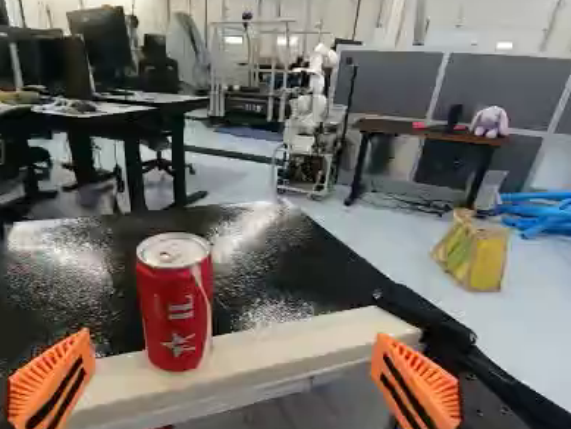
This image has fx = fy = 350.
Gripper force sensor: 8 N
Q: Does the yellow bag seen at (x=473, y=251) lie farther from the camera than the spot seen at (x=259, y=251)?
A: Yes.
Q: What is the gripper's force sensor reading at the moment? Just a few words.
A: It reads 8 N.
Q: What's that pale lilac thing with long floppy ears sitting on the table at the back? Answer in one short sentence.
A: It looks like a plush bunny.
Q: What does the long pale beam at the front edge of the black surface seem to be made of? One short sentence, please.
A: It looks like it's made of wood.
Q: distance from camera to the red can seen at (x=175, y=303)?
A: 24 centimeters.
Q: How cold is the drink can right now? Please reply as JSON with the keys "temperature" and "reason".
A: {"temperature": null, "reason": "A photo can't show how cold the can is."}
